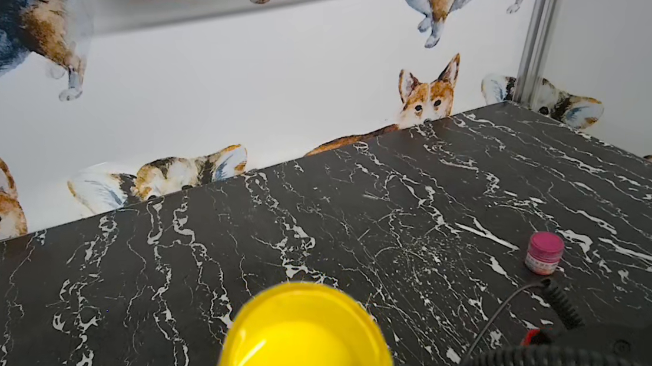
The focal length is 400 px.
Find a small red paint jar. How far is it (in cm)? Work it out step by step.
Location: (546, 245)
Edges: (537, 273), (551, 232)
Span in the image = sqrt((551 - 537)**2 + (273 - 232)**2) = 43 px
Actual span ~ 4.7 cm
Distance = focal length * actual span / span in the image = 400 * 4.7 / 43 = 43.7 cm
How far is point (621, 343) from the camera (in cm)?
15.5
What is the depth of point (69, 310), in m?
0.46
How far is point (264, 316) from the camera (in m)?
0.07
